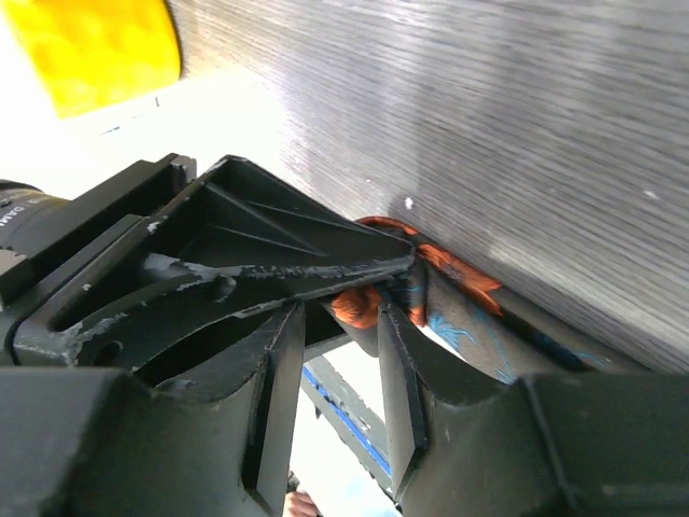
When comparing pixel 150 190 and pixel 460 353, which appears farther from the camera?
pixel 460 353

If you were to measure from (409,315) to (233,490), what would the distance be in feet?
0.379

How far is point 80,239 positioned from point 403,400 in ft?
0.303

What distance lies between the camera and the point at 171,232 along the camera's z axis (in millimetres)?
124

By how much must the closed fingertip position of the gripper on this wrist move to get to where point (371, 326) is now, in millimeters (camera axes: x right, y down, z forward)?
(13, 8, 10)

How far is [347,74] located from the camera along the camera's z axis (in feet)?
0.513

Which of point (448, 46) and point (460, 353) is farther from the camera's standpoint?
point (460, 353)

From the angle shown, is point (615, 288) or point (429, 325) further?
point (429, 325)

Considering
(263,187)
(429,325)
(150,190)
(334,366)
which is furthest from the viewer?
(334,366)

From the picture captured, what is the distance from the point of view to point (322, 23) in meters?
0.154

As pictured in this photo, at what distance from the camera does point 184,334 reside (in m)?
0.111

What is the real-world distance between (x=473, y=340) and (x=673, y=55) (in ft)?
0.355

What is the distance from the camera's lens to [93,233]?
0.379ft

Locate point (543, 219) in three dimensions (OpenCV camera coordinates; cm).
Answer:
(5.5, -1.1, 11.7)

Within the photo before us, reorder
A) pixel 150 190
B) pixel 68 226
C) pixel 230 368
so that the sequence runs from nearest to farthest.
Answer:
pixel 230 368
pixel 68 226
pixel 150 190

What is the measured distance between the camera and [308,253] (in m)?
0.148

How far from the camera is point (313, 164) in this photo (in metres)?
0.205

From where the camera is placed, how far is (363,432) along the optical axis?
1.111 ft

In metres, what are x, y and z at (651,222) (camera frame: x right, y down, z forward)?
(0.070, -0.008, 0.095)

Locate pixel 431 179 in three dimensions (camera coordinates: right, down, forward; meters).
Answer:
(0.029, -0.027, 0.146)

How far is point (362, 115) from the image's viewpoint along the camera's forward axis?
0.525 ft

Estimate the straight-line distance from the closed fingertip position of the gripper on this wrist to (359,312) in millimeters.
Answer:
13

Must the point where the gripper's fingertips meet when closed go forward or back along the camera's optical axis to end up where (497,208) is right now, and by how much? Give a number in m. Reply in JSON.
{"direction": "back", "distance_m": 0.021}

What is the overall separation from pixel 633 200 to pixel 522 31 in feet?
0.155

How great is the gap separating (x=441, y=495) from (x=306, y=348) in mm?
96

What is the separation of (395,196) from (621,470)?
0.464 ft

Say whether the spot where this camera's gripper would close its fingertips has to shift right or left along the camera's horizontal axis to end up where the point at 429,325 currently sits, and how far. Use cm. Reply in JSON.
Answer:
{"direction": "right", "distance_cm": 3.9}
